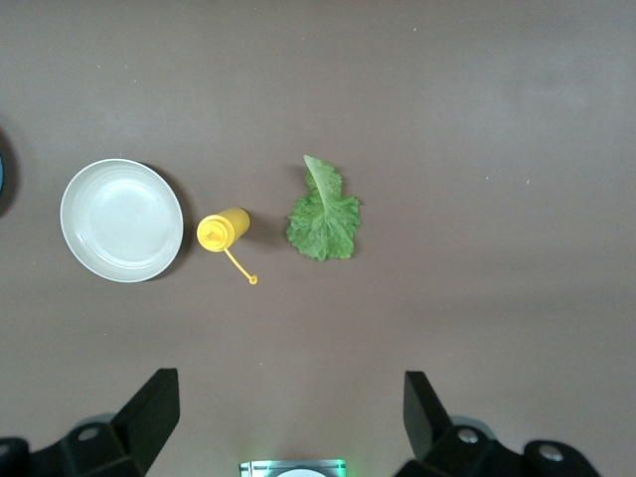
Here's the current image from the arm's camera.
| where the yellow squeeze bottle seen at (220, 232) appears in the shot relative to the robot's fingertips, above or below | above |
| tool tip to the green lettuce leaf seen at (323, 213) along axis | 44.6 centimeters |
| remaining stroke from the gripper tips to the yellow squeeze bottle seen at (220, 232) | 32.4 centimeters |
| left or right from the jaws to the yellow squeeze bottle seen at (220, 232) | left |
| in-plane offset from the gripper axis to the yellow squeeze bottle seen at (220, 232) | left 11.1 centimeters; up 3.3 centimeters |
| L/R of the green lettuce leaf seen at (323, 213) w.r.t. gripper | right |
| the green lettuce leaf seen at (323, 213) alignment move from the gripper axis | right 2.0 centimeters; up 5.1 centimeters |
